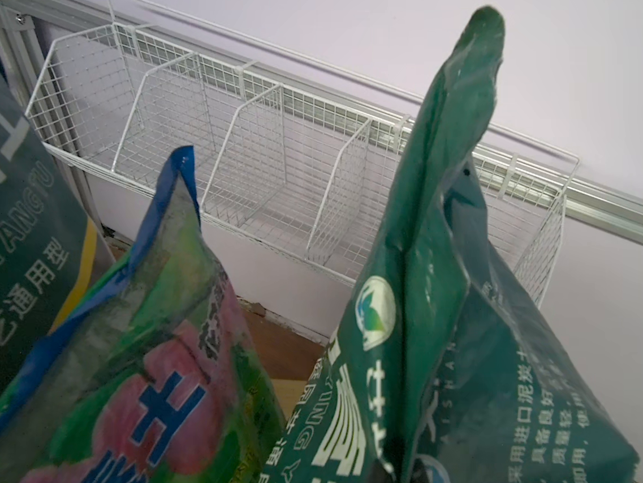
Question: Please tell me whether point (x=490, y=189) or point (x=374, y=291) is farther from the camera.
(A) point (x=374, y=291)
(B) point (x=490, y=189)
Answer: B

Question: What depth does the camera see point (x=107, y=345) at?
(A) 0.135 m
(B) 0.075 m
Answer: A

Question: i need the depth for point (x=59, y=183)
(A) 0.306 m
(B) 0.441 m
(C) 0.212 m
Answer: C

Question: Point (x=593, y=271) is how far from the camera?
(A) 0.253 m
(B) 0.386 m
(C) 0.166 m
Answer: B

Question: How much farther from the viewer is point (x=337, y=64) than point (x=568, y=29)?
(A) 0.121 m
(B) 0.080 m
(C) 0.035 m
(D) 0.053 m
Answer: A

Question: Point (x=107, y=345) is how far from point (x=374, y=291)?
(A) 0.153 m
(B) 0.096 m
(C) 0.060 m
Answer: B

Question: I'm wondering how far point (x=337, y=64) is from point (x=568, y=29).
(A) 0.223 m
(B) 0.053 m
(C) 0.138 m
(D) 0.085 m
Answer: A

